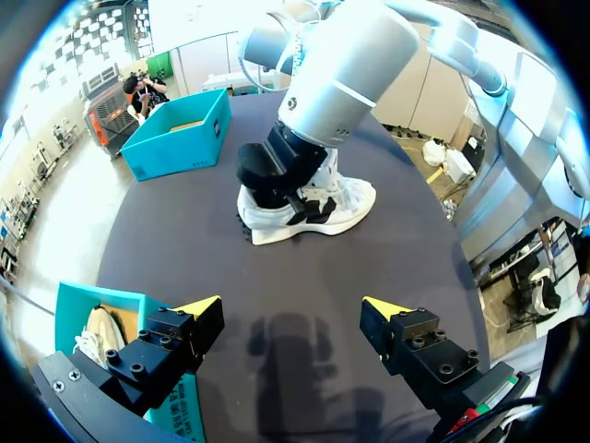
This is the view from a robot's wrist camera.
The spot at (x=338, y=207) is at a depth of 36.3 centimetres.
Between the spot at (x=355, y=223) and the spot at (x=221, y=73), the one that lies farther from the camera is the spot at (x=221, y=73).
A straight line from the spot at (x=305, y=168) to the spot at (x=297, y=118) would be 7.7 centimetres long.
